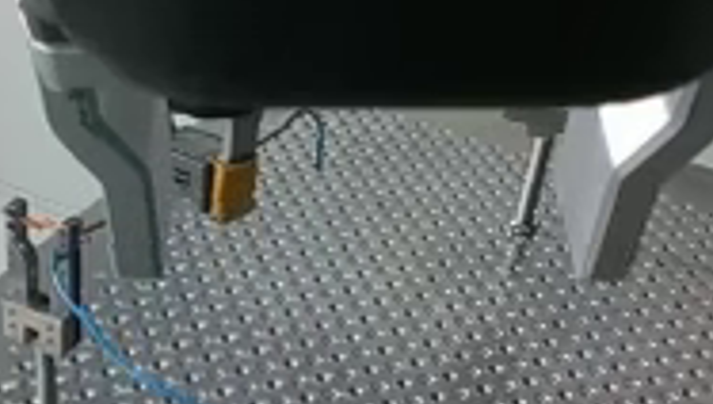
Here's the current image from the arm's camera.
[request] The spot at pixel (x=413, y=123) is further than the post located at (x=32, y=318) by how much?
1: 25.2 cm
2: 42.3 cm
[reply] 2: 42.3 cm
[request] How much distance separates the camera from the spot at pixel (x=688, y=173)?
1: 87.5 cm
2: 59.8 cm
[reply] 1: 87.5 cm
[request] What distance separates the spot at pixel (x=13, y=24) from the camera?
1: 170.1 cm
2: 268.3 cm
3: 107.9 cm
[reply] 1: 170.1 cm
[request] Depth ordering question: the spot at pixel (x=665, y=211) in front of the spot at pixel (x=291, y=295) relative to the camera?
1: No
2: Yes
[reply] 1: No
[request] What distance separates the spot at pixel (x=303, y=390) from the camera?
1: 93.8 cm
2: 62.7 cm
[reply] 2: 62.7 cm
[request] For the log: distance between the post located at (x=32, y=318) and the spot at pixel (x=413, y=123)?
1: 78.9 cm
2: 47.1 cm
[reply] 2: 47.1 cm
